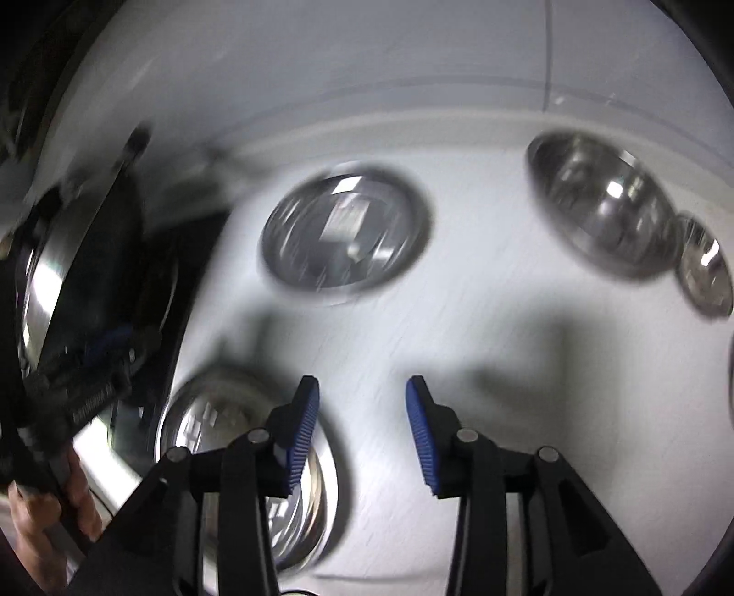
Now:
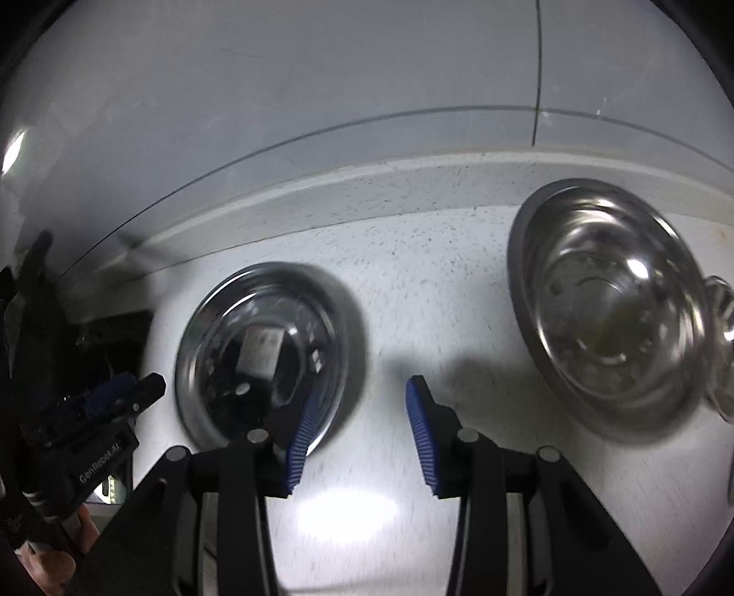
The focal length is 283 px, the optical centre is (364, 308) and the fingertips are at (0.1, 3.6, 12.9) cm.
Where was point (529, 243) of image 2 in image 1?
[540, 170]
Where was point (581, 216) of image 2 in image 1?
[574, 156]
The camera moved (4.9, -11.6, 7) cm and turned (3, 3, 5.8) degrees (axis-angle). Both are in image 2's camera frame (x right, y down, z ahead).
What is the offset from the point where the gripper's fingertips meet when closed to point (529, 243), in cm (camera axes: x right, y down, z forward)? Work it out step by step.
Same point in image 1: (540, 170)
Lens distortion: too large to triangulate
Depth: about 15.2 cm
Right of the camera: about 10.3 cm
Down from the camera: about -4.1 cm
Offset = (right, down, depth) - fingertips = (10.3, -4.1, 15.2) - (0.1, 3.6, 12.9) = (10.2, -7.7, 2.3) cm
Between the fingers? no
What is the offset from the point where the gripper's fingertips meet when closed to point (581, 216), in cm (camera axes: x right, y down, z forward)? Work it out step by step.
Same point in image 1: (574, 156)
Lens distortion: too large to triangulate
Depth: about 14.9 cm
Right of the camera: about 15.5 cm
Down from the camera: about -6.6 cm
Offset = (right, down, depth) - fingertips = (15.5, -6.6, 14.9) - (0.1, 3.6, 12.9) = (15.4, -10.2, 2.0) cm
Between the fingers? no
